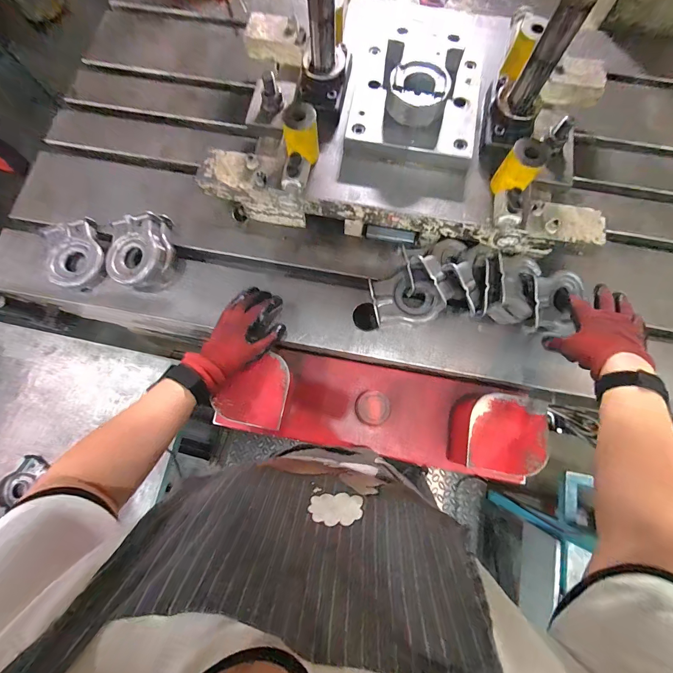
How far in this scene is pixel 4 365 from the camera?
955 mm

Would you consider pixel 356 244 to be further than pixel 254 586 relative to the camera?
Yes

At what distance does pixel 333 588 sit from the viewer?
20.9 cm

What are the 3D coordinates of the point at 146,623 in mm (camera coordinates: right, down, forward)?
(-101, 154, 177)

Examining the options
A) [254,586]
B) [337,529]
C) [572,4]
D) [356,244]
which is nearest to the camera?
[254,586]

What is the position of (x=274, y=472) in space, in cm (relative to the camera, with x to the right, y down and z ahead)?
(-5.6, 12.2, 29.5)

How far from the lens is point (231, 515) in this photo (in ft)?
0.805

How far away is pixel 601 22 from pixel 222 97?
856 millimetres

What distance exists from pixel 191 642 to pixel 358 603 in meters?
0.094

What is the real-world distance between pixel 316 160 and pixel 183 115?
1.142 ft

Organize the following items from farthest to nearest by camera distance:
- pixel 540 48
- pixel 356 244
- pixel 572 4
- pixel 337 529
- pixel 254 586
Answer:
pixel 356 244 → pixel 540 48 → pixel 572 4 → pixel 337 529 → pixel 254 586

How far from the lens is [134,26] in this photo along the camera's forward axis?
725 millimetres

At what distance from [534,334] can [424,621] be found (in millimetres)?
487

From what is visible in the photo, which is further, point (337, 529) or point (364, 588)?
point (337, 529)

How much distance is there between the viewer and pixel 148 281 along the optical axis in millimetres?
569

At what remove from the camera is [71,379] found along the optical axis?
0.945 meters

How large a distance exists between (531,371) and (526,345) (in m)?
0.045

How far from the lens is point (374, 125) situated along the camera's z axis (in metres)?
0.516

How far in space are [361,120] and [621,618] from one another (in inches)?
24.61

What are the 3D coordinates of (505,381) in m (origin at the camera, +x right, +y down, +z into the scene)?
(0.291, 0.076, 0.559)

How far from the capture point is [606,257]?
28.40 inches

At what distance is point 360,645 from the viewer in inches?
7.19

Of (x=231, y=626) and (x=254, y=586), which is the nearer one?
(x=231, y=626)
